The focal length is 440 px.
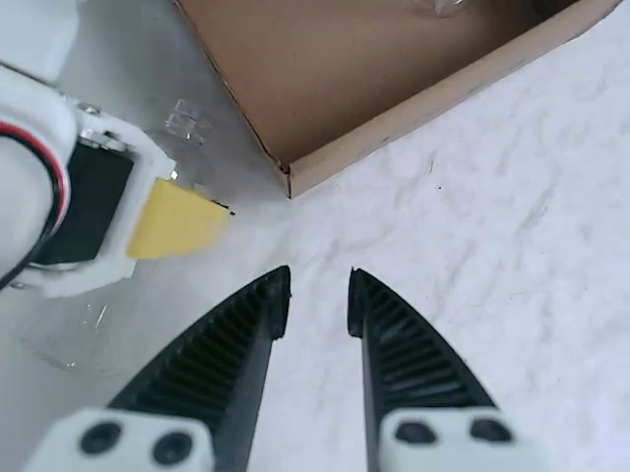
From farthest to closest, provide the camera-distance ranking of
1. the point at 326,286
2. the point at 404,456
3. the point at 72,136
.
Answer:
the point at 326,286 → the point at 72,136 → the point at 404,456

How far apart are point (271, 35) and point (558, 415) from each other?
244 millimetres

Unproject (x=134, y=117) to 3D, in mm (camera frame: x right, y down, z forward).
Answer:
(-95, -60, 225)

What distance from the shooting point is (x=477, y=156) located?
0.239m

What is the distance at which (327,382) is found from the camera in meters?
0.217

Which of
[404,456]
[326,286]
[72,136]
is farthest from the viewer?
[326,286]

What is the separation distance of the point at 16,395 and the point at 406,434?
8.11 inches

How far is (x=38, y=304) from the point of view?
0.211 m

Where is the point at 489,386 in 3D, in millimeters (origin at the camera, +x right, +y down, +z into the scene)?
(83, 76, 223)

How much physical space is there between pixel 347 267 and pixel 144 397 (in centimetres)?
14.8

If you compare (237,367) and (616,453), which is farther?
(616,453)

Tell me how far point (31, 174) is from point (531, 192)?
0.742 feet

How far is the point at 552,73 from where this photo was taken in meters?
0.248

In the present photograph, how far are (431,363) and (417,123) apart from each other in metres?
0.153

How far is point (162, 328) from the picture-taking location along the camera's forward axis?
0.213 meters

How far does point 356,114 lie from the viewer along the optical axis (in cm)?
23.2

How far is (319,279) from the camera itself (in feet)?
0.732

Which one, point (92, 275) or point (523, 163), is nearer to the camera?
point (92, 275)

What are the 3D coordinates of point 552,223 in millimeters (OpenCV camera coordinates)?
(122, -7, 237)

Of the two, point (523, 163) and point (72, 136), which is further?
point (523, 163)

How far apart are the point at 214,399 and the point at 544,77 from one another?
0.810 ft

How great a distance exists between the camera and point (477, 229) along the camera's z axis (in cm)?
23.3

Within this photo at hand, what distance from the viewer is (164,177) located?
133mm
